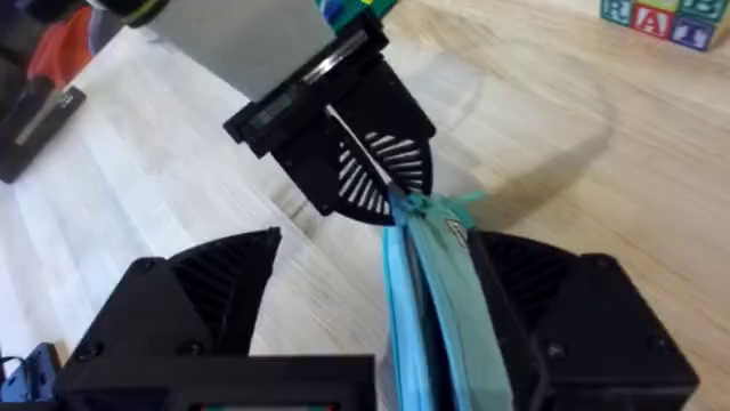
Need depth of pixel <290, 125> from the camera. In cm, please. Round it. 23 cm.
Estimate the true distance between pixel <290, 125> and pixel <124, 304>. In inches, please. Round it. 5 in.
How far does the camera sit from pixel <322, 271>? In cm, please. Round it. 37 cm.
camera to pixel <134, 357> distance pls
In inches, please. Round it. 4 in.
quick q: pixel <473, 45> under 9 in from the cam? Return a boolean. False
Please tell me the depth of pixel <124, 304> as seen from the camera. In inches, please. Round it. 5 in.
